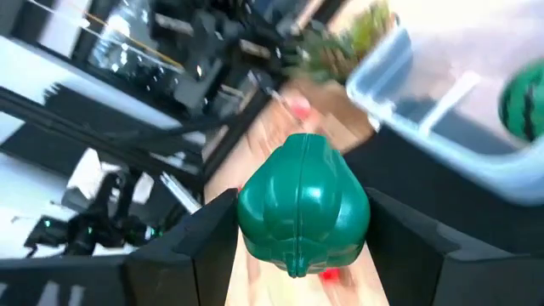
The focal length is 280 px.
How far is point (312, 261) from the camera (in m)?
0.087
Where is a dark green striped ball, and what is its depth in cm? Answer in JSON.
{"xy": [522, 98], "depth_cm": 17.7}
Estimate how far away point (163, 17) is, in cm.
39.0
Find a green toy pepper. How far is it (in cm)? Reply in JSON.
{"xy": [304, 208], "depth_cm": 8.2}
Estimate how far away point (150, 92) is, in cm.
247.3
